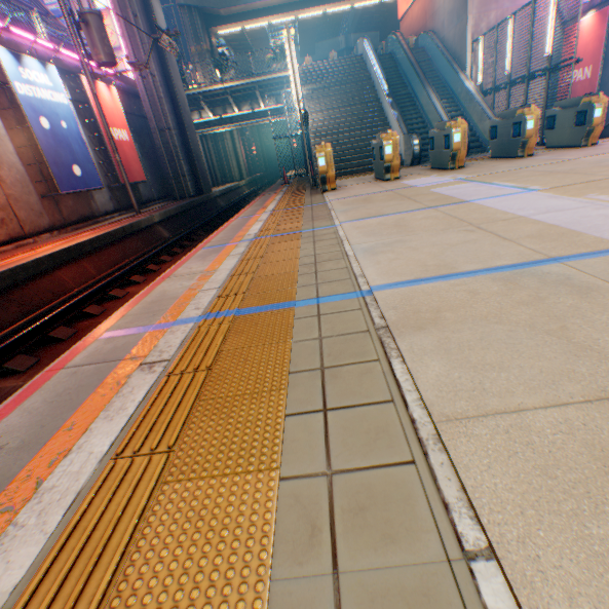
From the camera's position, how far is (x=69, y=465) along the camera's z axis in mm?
1558

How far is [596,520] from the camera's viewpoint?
93 cm

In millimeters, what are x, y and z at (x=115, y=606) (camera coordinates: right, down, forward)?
(-557, 893, 991)

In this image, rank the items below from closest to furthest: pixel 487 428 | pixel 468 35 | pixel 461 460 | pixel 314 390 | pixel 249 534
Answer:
pixel 249 534 < pixel 461 460 < pixel 487 428 < pixel 314 390 < pixel 468 35

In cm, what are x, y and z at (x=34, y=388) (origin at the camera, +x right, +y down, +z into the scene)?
(-184, 58, 230)

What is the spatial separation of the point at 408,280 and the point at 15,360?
6.25m

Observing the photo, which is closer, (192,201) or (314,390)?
(314,390)

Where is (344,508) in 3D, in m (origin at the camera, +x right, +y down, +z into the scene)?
(0.14, 0.70, 1.13)

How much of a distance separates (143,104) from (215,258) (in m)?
21.0

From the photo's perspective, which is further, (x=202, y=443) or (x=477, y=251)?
(x=477, y=251)

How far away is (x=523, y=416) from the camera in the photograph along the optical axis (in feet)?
4.27

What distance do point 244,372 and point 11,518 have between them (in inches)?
44.5

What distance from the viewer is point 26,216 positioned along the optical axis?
11.1 metres

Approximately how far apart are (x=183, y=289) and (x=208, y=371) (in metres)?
1.98

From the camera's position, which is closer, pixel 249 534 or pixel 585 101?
pixel 249 534

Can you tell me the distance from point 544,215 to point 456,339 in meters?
3.10

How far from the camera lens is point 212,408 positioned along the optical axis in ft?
5.71

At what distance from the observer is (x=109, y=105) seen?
15.6 meters

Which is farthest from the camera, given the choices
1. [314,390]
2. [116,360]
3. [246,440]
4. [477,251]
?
[477,251]

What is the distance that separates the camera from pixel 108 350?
2.65m

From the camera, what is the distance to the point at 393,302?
96.1 inches

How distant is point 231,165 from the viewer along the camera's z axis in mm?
32142

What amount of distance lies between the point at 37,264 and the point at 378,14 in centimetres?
4960
